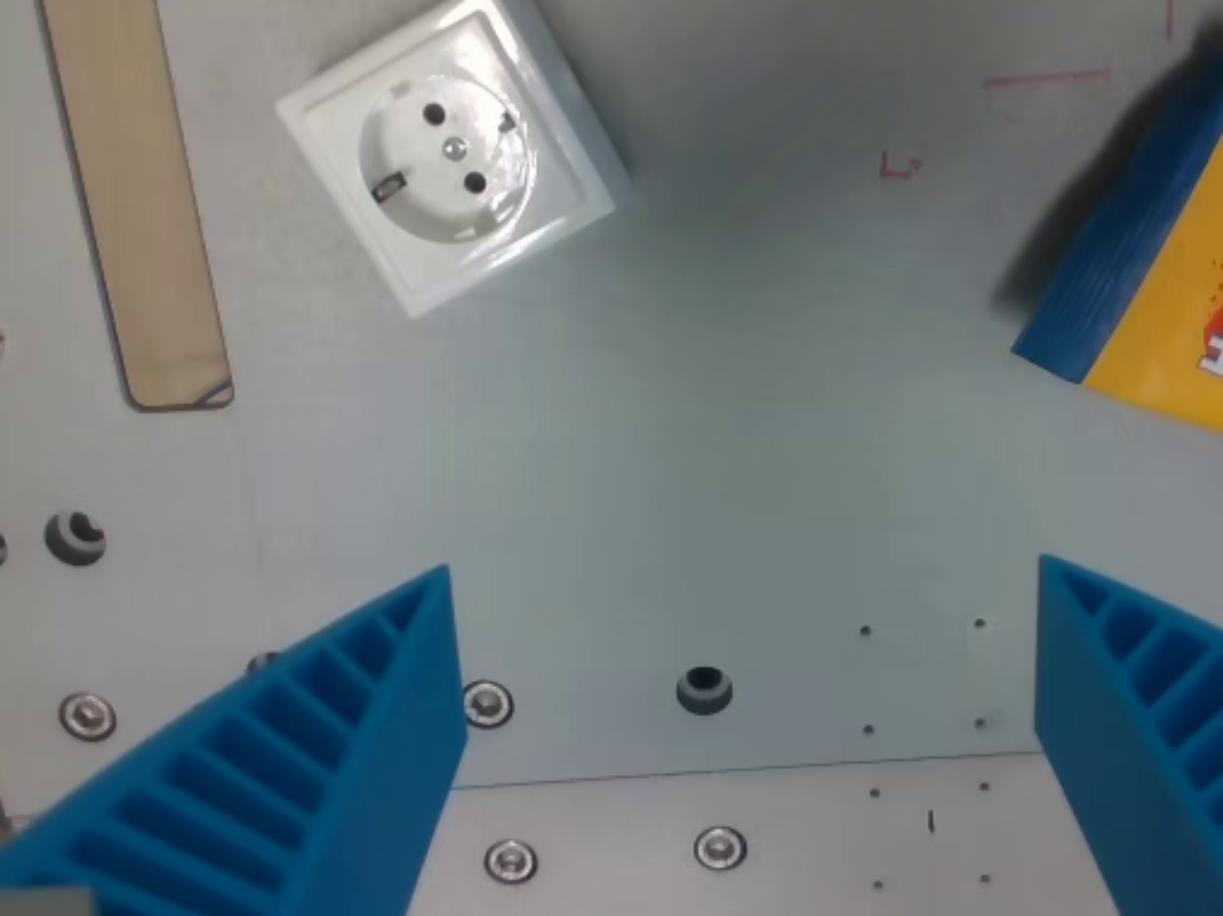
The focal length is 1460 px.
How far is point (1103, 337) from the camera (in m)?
0.399
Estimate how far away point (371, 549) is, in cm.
46.0
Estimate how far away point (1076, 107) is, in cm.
40.9
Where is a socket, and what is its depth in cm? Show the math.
Location: (453, 138)
Edge pixels: (344, 211), (573, 81)
Size in pixels = √((573 - 344)² + (211 - 81)²) = 263 px
Physical size ≈ 6.7 cm
Distance = focal length · physical size / size in pixels = 1460 · 6.7 / 263 = 37.2 cm
